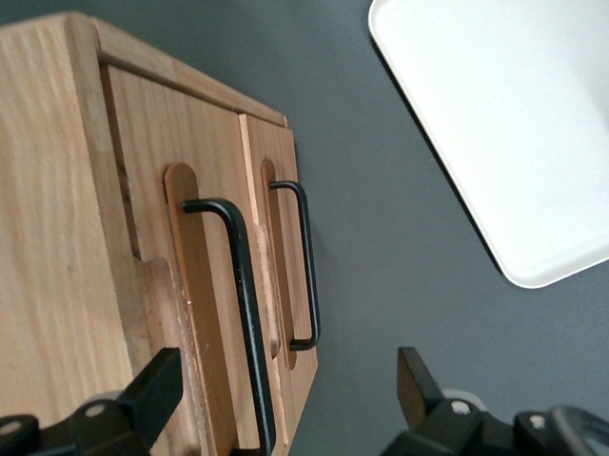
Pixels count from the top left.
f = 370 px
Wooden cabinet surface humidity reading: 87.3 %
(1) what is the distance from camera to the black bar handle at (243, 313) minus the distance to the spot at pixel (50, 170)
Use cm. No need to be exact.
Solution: By about 6 cm.
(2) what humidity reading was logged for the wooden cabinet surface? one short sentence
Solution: The wooden cabinet surface humidity reading is 87.3 %.
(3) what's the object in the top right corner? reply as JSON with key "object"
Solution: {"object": "white tray with rounded corners"}
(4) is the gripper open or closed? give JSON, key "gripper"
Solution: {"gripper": "open"}
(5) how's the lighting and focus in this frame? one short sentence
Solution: The lighting is soft and even, and the image is a little soft but clear enough to make out the main objects.
